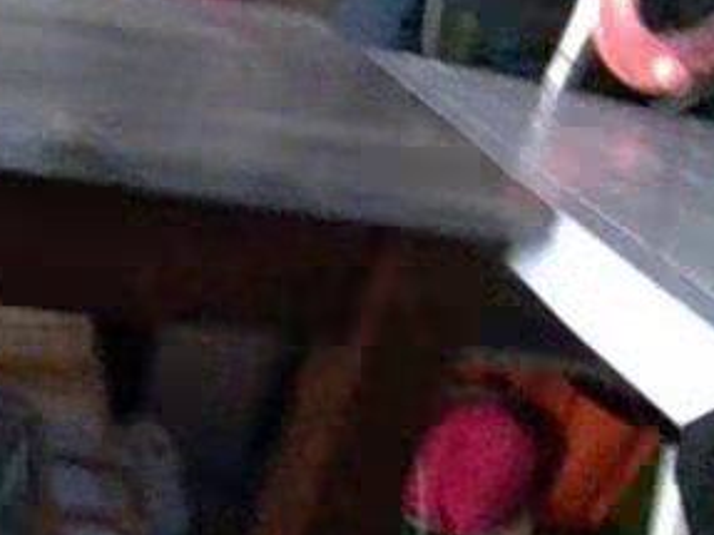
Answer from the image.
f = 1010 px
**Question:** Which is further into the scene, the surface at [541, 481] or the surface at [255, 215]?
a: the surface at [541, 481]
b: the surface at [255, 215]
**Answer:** a

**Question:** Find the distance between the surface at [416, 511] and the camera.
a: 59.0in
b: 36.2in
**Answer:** b

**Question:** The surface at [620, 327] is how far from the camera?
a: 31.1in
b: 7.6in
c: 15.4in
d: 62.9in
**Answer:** c

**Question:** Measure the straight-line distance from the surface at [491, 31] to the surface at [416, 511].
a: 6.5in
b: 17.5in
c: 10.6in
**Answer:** b

